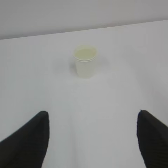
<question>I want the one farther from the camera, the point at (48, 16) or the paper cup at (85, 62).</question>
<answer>point at (48, 16)</answer>
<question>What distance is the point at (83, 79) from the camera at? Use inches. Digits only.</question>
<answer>19.1</answer>
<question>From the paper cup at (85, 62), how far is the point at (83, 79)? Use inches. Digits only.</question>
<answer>2.7</answer>
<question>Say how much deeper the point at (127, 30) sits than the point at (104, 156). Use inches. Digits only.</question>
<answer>12.4</answer>
